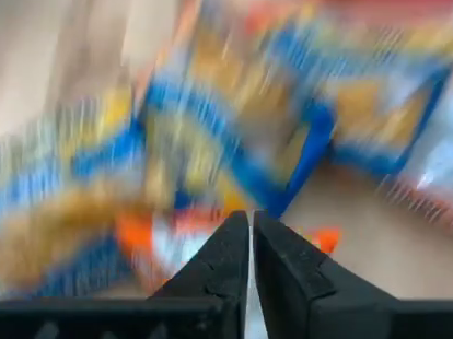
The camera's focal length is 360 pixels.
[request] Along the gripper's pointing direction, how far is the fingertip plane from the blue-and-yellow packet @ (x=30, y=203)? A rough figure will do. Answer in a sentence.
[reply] Ignoring sideways offset, the blue-and-yellow packet @ (x=30, y=203) is ahead of the fingertips along the gripper's pointing direction by 6cm.
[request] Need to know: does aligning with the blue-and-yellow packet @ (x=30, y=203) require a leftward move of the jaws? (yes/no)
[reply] Yes
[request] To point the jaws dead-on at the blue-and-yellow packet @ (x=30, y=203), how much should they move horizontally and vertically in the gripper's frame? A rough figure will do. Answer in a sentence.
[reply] The in-plane displacement from the gripper axis to the blue-and-yellow packet @ (x=30, y=203) amounts to 10cm left and 2cm down.
